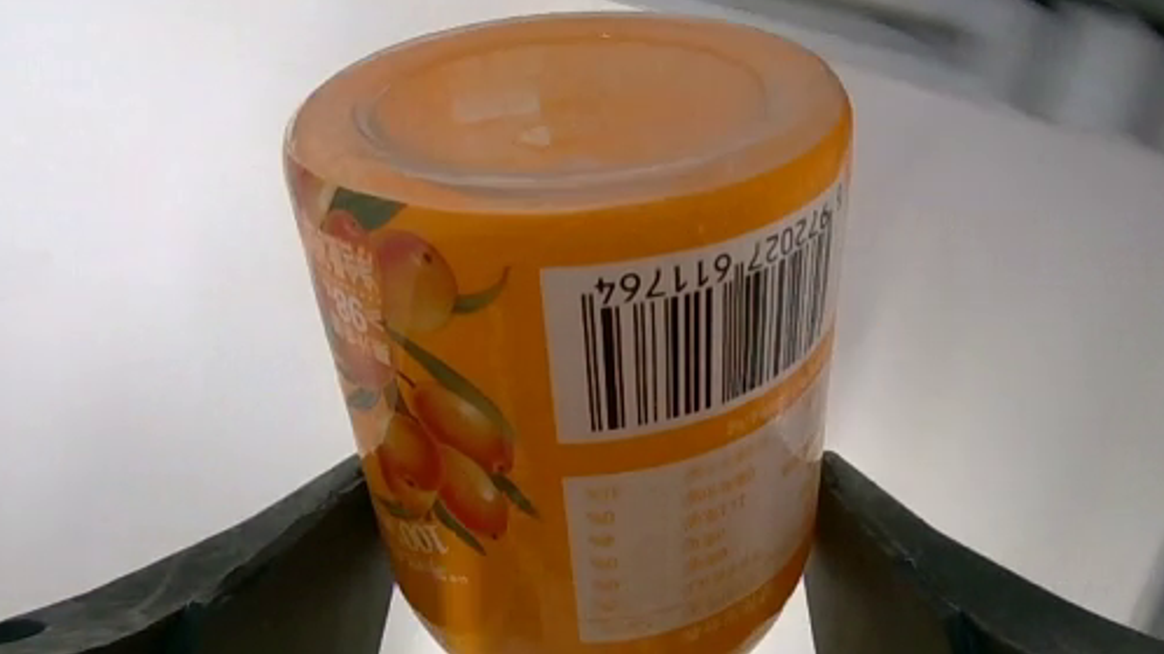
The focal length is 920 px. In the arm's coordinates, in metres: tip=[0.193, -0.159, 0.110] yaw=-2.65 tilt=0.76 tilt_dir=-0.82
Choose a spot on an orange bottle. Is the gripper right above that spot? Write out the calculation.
Orange bottle: pixel (571, 220)
Going straight down, the gripper lands at: (599, 470)
Error right in the image ~ 0.016 m (measured in the arm's xy plane; from this camera angle, the point appears left of the landing spot)
Error up in the image ~ 0.040 m
Image right, in the arm's axes = (cos(yaw), sin(yaw)) = (cos(-2.65), sin(-2.65)) = (-0.882, -0.472)
Image up, in the arm's axes = (-sin(yaw), cos(yaw)) = (0.472, -0.882)
Move = error right * image right + error up * image up = 0.016 * (-0.882, -0.472) + 0.040 * (0.472, -0.882) = (0.005, -0.043) m
New position = tip + move = (0.193, -0.159) + (0.005, -0.043) = (0.198, -0.202) m
Length of the move = sqrt(0.005**2 + (-0.043)**2) = 0.043 m
Lined up (within 0.02 m)? 0.043 >= 0.02, so no
